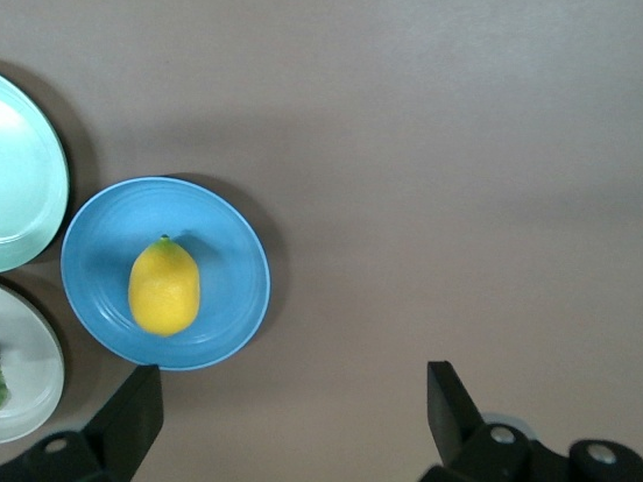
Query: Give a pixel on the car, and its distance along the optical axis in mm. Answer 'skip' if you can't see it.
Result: skip
Query: Locate any plates and estimate the distance from the camera (mm). Answer 'skip' if you can't see it.
Result: <224, 325>, 438 mm
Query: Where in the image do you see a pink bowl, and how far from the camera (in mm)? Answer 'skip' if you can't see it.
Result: skip
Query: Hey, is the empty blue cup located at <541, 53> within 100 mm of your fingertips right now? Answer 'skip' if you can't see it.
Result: skip
Query: At which pixel can you see the lemon, and how far away, in mm? Answer 'skip' if you can't see it.
Result: <165, 288>, 378 mm
